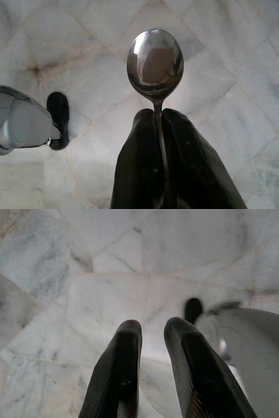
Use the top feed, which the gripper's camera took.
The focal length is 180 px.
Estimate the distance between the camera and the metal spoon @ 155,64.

Around 10.5 cm

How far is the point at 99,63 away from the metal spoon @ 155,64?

Around 55.4 cm

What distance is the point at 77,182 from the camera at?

Around 64.0 cm

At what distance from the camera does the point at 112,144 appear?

Around 64.6 cm

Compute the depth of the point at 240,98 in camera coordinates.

Around 68.5 cm

